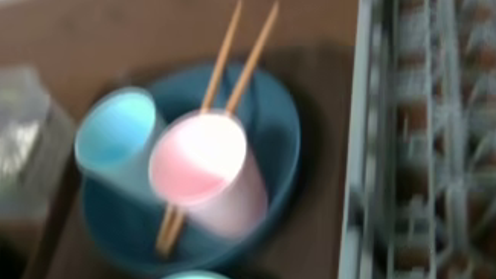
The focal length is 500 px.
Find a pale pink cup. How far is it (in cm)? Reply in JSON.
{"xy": [205, 176], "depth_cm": 39.3}
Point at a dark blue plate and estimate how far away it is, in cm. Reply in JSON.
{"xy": [124, 220], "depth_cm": 44.1}
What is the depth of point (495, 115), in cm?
36.2
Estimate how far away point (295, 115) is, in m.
0.399
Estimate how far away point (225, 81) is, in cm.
45.3
